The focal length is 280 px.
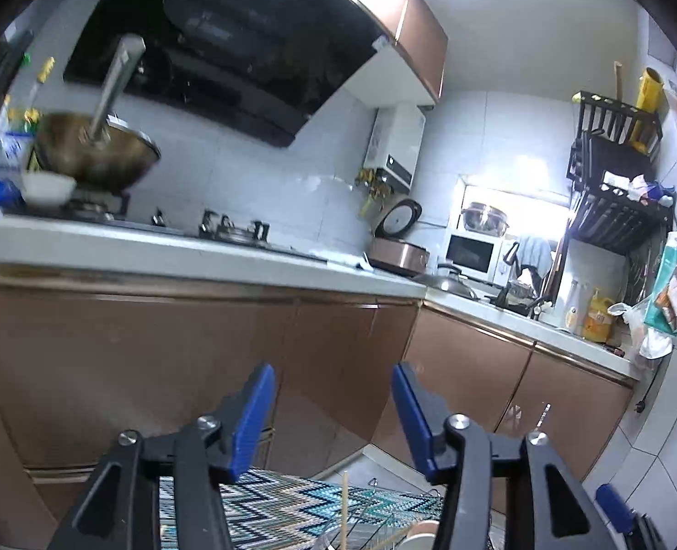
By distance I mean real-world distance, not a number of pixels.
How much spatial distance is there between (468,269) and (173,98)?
1502mm

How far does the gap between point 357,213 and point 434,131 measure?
0.826 metres

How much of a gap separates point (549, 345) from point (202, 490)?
97.8 cm

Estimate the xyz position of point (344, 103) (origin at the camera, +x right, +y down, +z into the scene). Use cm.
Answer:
(3.2, -86.4, 121.7)

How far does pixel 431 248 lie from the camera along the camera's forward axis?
1.568 meters

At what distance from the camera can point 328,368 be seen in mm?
671

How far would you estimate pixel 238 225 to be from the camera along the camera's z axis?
100.2 centimetres

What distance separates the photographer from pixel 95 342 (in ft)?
0.844

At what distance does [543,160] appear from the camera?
1.192 m

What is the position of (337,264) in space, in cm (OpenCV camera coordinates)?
(-0.2, -2.8, 76.8)

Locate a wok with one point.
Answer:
(95, 158)

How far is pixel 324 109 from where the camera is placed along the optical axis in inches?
45.05

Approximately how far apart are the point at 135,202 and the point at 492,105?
196.3 cm

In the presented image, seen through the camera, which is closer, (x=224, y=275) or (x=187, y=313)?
(x=187, y=313)

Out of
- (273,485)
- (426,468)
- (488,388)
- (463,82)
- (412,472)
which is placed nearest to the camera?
(426,468)

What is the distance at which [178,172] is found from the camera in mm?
771

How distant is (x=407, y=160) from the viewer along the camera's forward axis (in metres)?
1.478

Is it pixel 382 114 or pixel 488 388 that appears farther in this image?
pixel 382 114

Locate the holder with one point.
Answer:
(383,549)
